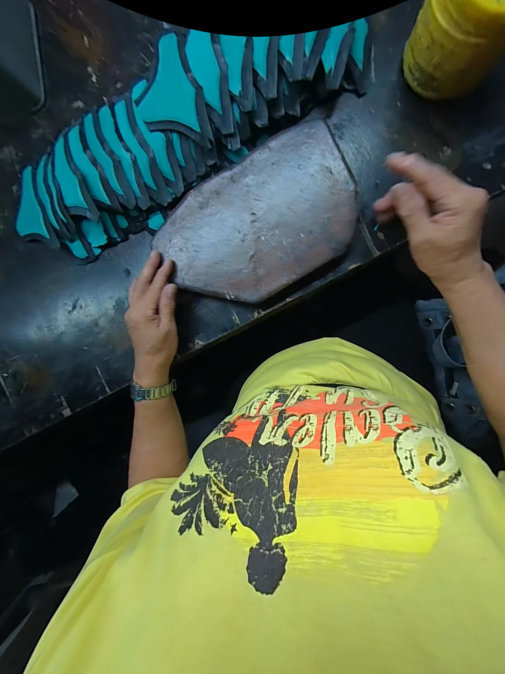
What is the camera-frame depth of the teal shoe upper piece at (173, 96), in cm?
30.1
